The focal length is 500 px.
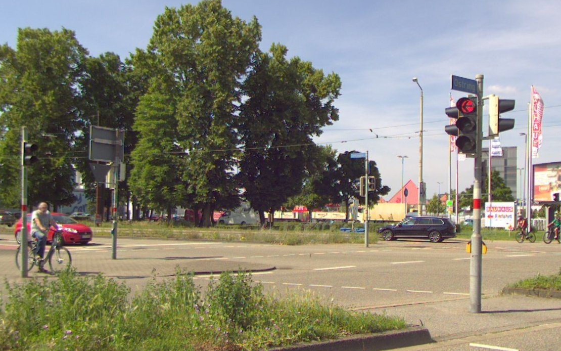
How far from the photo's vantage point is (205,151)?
49.4 meters

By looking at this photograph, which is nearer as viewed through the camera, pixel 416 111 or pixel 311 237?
pixel 311 237

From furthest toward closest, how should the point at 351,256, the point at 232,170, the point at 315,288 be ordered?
the point at 232,170 → the point at 351,256 → the point at 315,288

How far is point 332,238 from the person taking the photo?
25797 mm

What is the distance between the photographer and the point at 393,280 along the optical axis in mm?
10764

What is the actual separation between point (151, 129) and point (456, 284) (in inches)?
1820

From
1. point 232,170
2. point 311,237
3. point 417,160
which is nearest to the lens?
point 311,237

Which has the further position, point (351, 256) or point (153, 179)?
point (153, 179)

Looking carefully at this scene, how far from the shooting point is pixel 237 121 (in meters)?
53.6

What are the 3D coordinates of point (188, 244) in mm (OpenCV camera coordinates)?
(-4011, 2877, 21573)

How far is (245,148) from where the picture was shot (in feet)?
176

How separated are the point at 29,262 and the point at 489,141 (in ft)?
138

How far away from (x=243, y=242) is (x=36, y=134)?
45.7 m

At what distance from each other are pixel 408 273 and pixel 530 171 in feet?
96.0

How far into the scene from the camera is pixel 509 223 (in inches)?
1407

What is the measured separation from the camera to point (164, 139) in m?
49.9

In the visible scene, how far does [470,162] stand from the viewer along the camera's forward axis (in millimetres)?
7569

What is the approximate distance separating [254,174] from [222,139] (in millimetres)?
8004

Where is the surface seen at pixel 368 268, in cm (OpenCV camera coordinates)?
(235, 237, 1314)

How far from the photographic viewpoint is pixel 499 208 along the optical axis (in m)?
41.9

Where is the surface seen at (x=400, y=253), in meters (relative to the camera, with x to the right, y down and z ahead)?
(4.28, 2.67, 17.63)

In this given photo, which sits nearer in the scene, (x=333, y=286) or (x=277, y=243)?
(x=333, y=286)

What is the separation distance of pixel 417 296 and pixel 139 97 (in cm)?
4891
